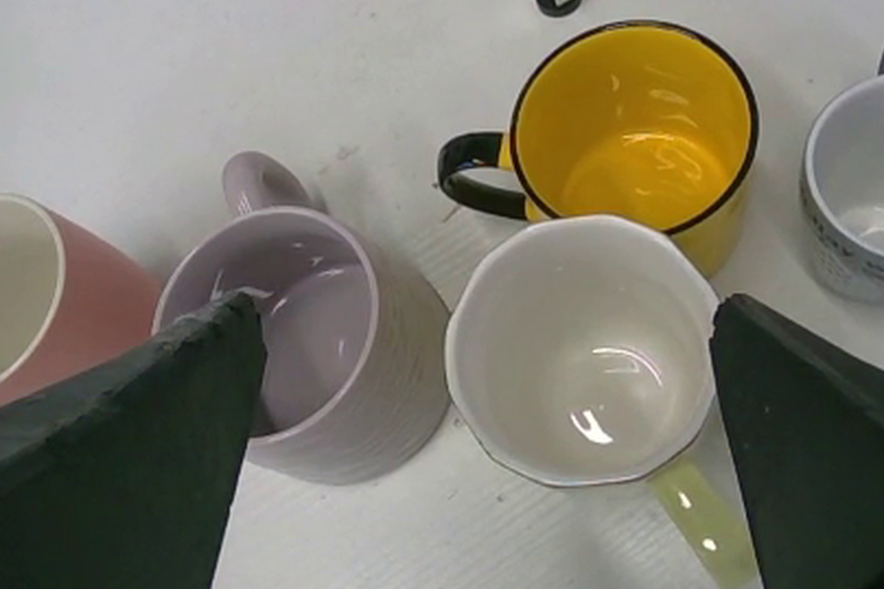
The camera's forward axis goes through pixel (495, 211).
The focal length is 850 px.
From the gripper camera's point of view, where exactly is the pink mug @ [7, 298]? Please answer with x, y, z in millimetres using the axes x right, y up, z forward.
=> (-214, -38, 370)
